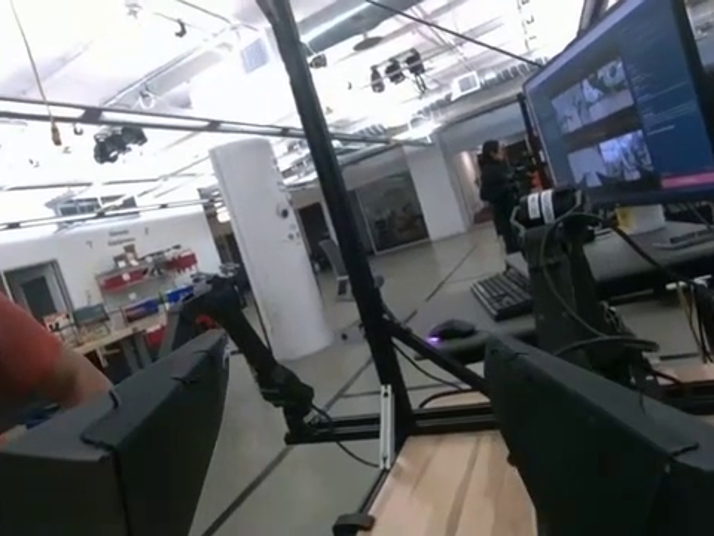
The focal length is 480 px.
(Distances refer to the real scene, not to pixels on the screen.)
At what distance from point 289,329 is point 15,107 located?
9.164 ft

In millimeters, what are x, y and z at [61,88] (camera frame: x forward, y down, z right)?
(3550, -1399, -2300)

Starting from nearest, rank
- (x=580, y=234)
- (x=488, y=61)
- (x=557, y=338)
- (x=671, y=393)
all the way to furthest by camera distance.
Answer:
(x=557, y=338), (x=580, y=234), (x=671, y=393), (x=488, y=61)

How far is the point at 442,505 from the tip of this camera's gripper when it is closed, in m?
0.670

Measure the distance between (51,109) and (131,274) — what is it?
2.811 meters

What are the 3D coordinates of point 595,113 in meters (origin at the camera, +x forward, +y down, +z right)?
(1.190, -0.362, 0.558)

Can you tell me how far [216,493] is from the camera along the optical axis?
263.8cm

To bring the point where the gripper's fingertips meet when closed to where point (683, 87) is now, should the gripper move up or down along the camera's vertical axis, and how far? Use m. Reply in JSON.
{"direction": "up", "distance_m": 0.337}

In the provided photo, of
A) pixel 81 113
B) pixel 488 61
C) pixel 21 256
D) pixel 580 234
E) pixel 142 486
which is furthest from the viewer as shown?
pixel 488 61

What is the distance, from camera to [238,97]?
4184 mm

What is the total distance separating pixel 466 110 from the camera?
5595 mm

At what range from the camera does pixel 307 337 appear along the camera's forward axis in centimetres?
448.6

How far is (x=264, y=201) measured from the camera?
14.279 feet

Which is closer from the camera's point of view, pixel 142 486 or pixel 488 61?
pixel 142 486

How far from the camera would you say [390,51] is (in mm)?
5132

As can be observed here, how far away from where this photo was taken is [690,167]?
0.953 metres

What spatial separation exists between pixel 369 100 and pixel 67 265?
369.9cm

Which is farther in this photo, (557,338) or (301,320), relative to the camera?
(301,320)

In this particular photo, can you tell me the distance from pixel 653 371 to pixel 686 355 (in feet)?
7.233

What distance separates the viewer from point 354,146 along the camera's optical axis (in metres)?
5.460

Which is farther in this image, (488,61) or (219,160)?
(488,61)

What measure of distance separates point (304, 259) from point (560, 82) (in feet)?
11.081

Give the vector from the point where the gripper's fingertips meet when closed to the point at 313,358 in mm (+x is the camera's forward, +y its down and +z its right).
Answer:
(4456, 834, -425)

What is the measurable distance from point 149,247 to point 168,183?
0.750 m

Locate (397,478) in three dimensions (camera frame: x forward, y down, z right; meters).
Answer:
(0.785, 0.340, 0.064)

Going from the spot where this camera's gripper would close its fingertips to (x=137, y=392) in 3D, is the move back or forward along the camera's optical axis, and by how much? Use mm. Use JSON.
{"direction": "back", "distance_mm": 36}

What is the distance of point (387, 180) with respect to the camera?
5557 mm
